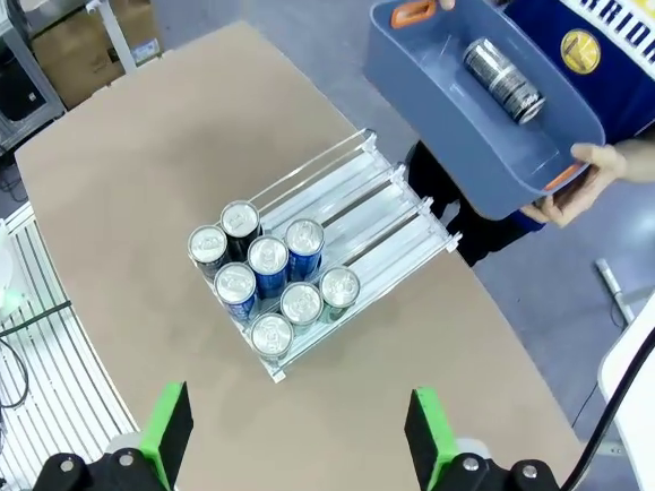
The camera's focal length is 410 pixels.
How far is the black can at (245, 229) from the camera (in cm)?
53.9
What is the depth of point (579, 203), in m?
0.38
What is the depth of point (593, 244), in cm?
167.2
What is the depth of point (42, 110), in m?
1.54
